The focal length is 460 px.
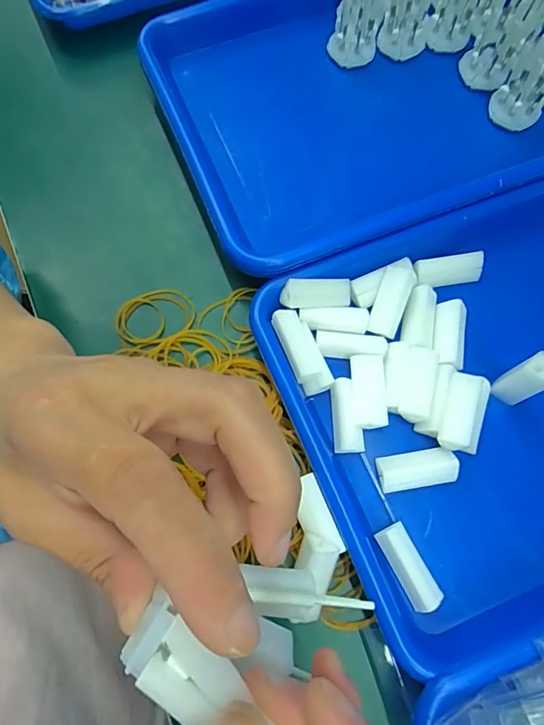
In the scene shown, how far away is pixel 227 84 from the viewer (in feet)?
1.304

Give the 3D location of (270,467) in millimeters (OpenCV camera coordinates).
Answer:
(0, 27, 118)

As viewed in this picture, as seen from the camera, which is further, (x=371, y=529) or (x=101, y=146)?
(x=101, y=146)

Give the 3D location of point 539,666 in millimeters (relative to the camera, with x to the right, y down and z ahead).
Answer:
(131, 149, 224)

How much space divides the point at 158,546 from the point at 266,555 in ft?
0.112

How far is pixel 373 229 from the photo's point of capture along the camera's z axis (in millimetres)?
308

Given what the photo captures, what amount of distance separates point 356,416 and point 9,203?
0.307 meters

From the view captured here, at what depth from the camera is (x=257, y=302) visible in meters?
0.297

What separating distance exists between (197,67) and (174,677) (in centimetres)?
43.7

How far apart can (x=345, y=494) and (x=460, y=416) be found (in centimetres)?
8.2

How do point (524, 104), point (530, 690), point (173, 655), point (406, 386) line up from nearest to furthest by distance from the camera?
point (173, 655) → point (530, 690) → point (406, 386) → point (524, 104)

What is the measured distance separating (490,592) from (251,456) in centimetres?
22.2

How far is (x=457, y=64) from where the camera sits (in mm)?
384

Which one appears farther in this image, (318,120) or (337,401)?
(318,120)

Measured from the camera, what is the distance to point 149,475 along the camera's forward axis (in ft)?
0.338

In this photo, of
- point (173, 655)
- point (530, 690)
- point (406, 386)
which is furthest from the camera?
point (406, 386)

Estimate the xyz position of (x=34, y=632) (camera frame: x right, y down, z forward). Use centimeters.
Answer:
(-10.2, 11.5, 19.3)

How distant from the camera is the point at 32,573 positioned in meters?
0.201

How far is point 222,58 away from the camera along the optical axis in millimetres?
396

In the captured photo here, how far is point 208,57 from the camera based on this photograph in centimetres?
39.4

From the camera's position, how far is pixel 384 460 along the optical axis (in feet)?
0.914

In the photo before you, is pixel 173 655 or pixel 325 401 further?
pixel 325 401

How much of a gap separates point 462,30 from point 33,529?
1.514ft
